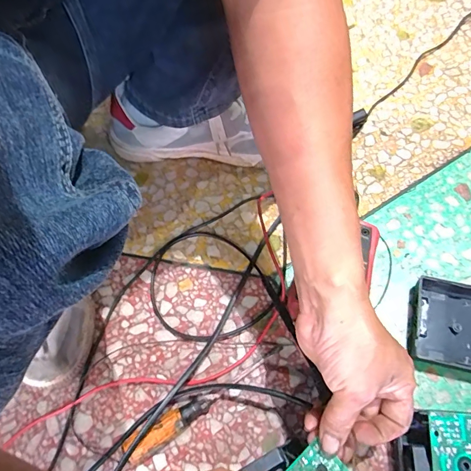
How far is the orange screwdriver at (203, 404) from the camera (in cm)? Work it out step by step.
Edges: (129, 463), (289, 395)
Real size parallel to the image plane ≈ 16.8 cm
Size in pixels = √((289 − 129)² + (463 − 395)²) = 174 px
Focal length ≈ 390 px
Distance from the camera = focal length × real size ÷ size in pixels = 390 × 16.8 ÷ 174 = 37.7 cm
